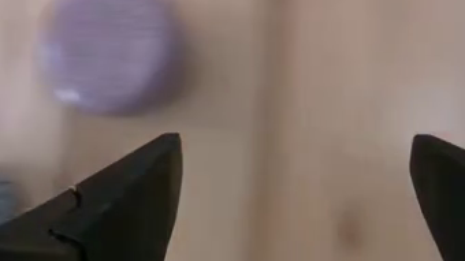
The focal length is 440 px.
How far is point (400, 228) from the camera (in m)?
0.194
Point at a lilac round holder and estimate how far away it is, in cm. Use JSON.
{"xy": [111, 44], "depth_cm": 18.2}
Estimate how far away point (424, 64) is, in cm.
20.3
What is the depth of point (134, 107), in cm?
18.9
